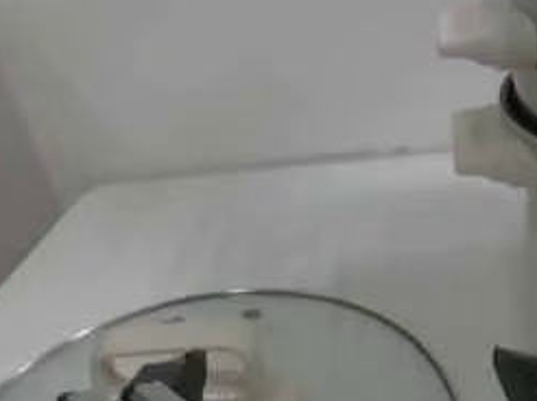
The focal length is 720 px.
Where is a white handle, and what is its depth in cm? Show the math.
Position in the image: (485, 27)
Edges: (439, 31), (535, 31)
Size in the image = 535 - 439 = 96 px
Actual size ≈ 4.4 cm
Distance = focal length * actual size / size in the image = 720 * 4.4 / 96 = 33.0 cm
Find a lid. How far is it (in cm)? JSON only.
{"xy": [315, 365], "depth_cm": 42.5}
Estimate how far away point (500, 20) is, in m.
0.327
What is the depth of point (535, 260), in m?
0.374
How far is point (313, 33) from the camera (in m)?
0.686
